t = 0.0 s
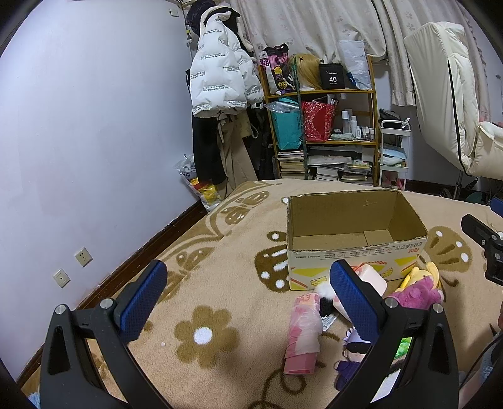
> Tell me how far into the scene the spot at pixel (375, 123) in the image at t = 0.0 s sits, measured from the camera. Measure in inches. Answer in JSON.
{"result_in": 34.5}
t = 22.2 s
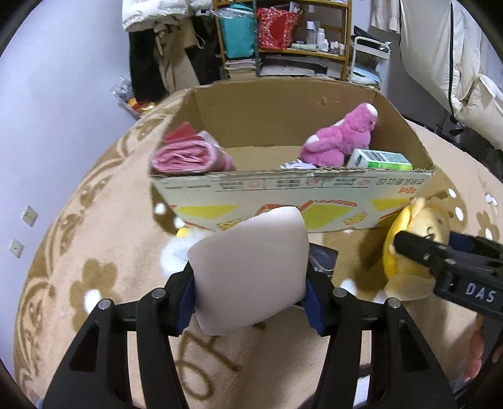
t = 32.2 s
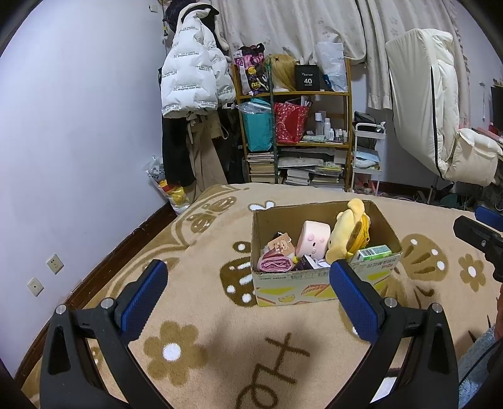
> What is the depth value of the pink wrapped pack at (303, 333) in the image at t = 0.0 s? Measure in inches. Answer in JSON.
{"result_in": 8.7}
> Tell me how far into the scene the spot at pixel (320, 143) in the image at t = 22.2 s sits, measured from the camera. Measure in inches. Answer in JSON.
{"result_in": 7.8}
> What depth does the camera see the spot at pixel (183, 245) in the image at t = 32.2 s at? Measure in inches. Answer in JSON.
{"result_in": 18.6}
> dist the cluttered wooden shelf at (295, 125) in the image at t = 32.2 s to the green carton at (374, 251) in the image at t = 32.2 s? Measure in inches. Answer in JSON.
{"result_in": 38.7}
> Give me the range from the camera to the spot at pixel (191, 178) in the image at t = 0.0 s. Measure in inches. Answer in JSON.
{"result_in": 49.6}
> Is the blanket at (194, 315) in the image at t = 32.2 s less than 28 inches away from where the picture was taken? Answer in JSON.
{"result": true}
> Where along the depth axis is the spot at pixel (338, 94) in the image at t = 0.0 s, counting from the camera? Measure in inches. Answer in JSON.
{"result_in": 42.7}
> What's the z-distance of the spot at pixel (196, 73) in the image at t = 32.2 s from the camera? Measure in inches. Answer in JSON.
{"result_in": 30.6}
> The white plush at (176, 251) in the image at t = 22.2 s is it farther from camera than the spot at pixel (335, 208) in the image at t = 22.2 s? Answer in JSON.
{"result": true}
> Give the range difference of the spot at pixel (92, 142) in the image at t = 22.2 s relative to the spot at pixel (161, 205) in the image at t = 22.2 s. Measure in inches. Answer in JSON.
{"result_in": 22.8}
